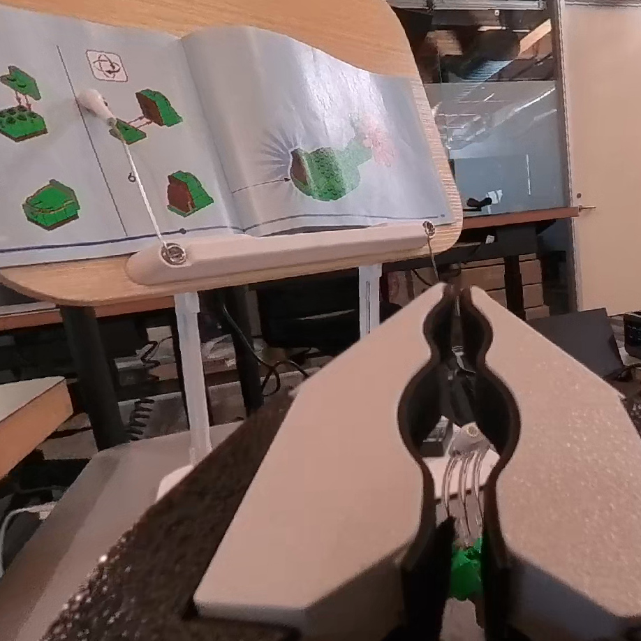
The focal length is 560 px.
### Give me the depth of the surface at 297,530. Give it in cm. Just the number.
7.4

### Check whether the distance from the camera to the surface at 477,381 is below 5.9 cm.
Nope

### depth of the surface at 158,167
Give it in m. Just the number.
0.336

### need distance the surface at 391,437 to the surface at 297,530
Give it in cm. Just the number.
2.0

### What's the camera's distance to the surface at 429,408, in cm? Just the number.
10.1

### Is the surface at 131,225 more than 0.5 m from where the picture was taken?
Nope

